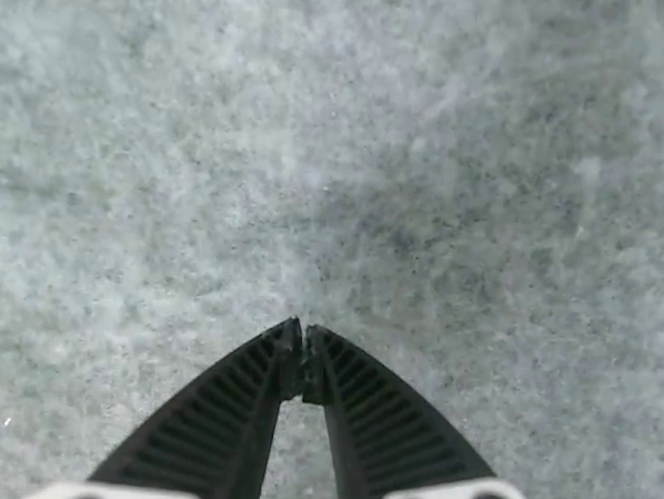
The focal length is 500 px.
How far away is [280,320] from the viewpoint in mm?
140

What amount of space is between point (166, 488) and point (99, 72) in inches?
4.21

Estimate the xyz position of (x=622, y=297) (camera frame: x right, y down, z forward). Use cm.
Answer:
(8.0, 1.3, 13.7)

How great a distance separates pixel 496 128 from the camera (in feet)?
0.43

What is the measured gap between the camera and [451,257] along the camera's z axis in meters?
0.14

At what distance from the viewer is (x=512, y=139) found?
0.13 meters

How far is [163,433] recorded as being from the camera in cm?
8.8

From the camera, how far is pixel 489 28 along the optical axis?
0.423 feet

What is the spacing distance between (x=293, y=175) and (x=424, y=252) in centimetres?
4.2

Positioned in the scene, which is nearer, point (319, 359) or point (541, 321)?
point (319, 359)

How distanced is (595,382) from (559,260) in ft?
0.12

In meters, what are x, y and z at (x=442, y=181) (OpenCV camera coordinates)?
(0.030, -0.018, 0.134)

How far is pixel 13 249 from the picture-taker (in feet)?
0.46

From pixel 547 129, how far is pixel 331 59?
60mm

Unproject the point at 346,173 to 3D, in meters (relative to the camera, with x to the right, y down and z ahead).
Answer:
(0.004, -0.020, 0.135)

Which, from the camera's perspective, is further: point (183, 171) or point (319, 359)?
point (183, 171)

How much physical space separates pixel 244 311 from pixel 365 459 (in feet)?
0.21

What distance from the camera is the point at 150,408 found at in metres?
0.14

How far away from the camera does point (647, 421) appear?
14.2 centimetres
